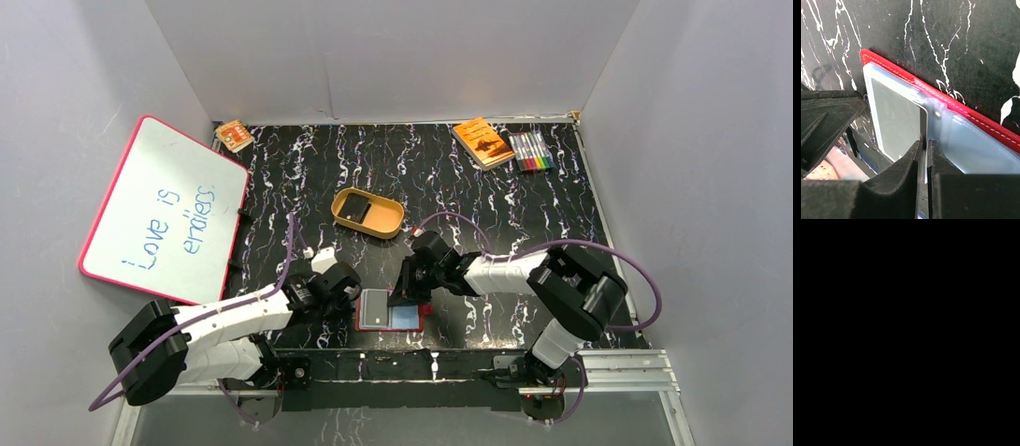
How far do I need to slide sideways to line up with the black credit card near (899, 118)? Answer in mm.
Just about 19 millimeters left.
After a 8 millimeters push forward along its pointing axis, is the end effector still shy of the black credit card near (899, 118)?
yes
